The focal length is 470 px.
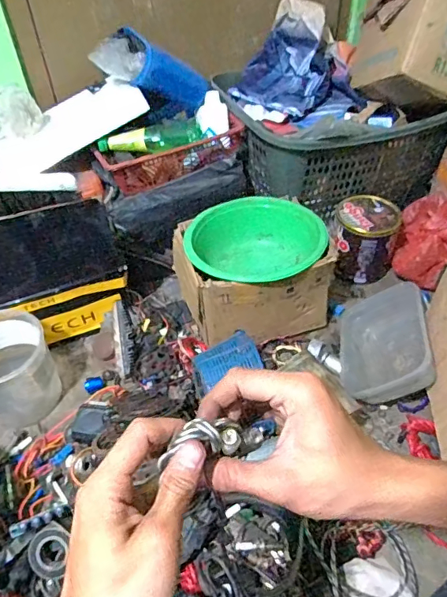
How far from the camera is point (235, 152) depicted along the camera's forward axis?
1.07m

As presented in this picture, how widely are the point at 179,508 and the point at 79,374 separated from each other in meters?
0.77

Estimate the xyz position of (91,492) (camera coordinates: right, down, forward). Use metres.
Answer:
(-0.070, 0.104, 0.248)

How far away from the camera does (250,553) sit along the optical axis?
0.67 metres

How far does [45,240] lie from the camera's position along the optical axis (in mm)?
847

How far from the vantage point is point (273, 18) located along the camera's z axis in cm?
120.9

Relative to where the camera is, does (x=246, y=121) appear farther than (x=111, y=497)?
Yes

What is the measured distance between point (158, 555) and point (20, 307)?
0.79 m

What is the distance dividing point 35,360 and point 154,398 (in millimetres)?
227

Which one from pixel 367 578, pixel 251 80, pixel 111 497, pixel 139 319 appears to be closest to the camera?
pixel 111 497

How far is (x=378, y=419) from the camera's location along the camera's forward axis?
88.4cm

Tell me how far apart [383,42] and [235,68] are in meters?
0.38

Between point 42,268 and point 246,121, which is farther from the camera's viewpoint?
point 246,121

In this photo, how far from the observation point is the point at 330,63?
1144mm

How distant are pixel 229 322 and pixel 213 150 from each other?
0.40 meters

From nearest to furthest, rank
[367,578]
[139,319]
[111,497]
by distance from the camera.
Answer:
[111,497] < [367,578] < [139,319]

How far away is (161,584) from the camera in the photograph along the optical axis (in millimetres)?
228

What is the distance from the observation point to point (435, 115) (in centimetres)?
103.8

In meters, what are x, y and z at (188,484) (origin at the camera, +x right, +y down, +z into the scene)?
(-0.020, 0.106, 0.264)

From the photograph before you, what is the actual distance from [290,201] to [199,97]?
0.31 metres

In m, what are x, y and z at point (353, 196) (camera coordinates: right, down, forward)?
(0.312, -0.244, 1.123)

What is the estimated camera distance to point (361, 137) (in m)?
0.99
